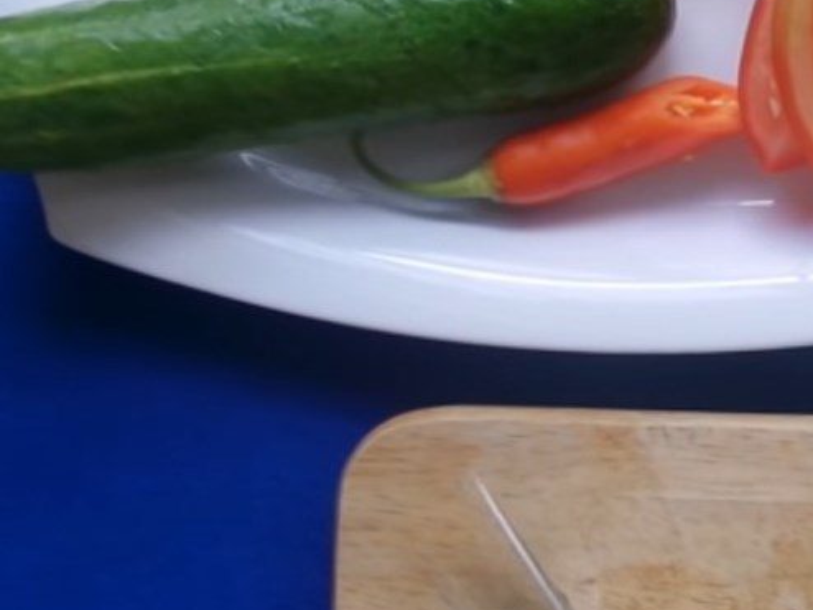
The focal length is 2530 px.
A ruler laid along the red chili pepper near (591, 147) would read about 87 mm.
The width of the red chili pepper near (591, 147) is 16 mm.
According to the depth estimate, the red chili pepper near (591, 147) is 603 mm from the camera.
